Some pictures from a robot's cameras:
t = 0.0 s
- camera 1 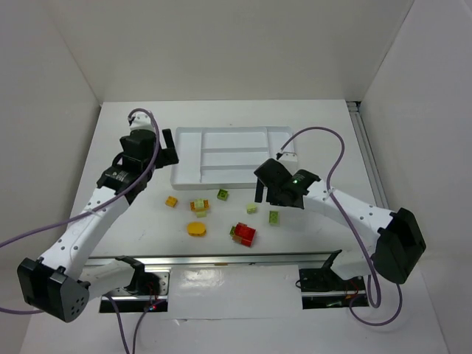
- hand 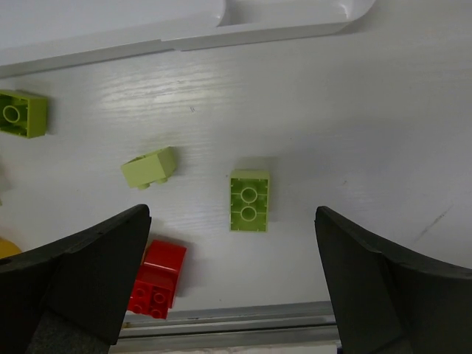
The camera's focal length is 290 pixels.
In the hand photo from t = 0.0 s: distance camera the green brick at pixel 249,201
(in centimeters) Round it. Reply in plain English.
The distance from the camera to the green brick at pixel 249,201 is 23 cm.

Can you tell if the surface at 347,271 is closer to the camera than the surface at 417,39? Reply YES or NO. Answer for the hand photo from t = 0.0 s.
YES

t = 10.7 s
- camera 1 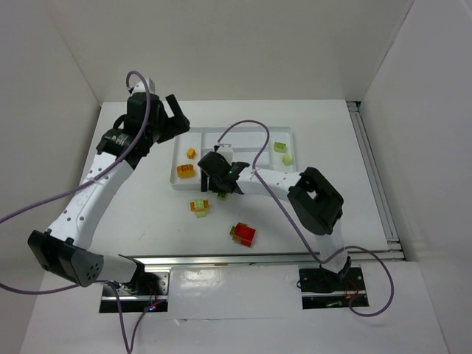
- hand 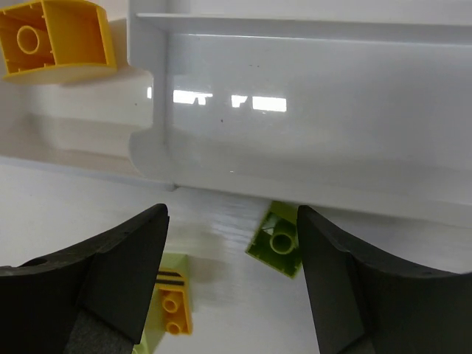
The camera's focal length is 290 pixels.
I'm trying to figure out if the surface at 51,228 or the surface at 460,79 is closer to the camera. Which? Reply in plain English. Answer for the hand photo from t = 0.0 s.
The nearer to the camera, of the surface at 51,228 and the surface at 460,79, is the surface at 460,79.

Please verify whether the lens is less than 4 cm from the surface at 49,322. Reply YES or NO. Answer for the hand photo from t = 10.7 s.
NO

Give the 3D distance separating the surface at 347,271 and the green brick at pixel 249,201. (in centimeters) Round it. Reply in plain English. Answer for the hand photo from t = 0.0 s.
The green brick at pixel 249,201 lies at a distance from the surface at 347,271 of about 13 cm.

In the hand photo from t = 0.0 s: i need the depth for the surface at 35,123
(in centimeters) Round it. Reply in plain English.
The picture puts the surface at 35,123 at a depth of 23 cm.

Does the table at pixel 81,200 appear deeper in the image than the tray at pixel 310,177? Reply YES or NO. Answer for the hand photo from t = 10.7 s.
YES

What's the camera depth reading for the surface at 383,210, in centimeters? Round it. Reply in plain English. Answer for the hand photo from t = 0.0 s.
The surface at 383,210 sits 25 cm from the camera.

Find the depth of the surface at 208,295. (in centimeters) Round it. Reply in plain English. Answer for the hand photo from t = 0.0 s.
The distance between the lens and the surface at 208,295 is 28 cm.

